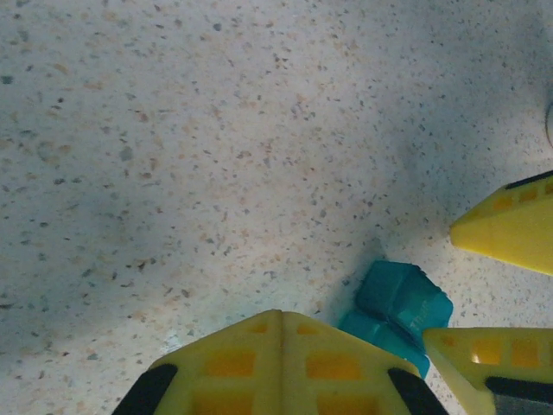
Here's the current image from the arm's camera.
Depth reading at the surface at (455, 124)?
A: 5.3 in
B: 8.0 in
B
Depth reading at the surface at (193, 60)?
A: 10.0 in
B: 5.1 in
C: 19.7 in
B
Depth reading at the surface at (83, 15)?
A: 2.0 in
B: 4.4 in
B
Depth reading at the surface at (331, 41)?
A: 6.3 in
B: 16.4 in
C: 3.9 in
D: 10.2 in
A
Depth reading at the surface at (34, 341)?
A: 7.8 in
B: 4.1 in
B
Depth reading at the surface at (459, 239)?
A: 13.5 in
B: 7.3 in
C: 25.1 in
B
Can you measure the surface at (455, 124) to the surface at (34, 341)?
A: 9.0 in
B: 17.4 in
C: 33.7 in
A
